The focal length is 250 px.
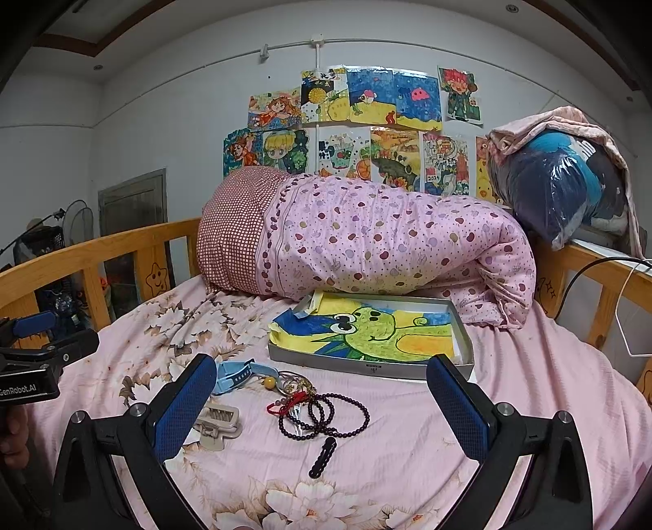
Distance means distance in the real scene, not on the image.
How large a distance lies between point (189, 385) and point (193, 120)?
5.552ft

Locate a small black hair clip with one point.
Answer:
(323, 458)

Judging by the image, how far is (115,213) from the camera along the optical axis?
1.435 m

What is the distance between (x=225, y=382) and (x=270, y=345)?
10.9cm

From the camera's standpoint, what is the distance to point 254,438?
256 millimetres

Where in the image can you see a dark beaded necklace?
[326,416]

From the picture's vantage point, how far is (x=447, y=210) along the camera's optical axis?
0.520 m

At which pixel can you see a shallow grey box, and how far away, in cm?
(369, 369), 37.0 cm

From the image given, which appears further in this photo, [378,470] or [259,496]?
[378,470]

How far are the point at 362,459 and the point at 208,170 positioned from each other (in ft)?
5.000

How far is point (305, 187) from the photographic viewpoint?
2.260 ft

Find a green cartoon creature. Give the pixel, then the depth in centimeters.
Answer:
(367, 330), 50.8 centimeters

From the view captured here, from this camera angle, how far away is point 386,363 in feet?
1.169

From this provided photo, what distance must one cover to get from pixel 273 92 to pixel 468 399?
1.520 m

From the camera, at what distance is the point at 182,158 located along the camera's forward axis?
1253 mm

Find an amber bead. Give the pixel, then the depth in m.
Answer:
(268, 382), 0.345 m

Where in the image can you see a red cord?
[285,406]

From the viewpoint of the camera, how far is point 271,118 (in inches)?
44.27

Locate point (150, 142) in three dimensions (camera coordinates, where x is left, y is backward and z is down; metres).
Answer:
(1.192, -1.238, -0.990)

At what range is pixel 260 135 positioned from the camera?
1.162 metres

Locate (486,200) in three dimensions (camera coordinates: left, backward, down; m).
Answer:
(-0.902, -1.098, -0.459)

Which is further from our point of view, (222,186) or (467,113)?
(467,113)

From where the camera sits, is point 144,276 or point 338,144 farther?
point 338,144
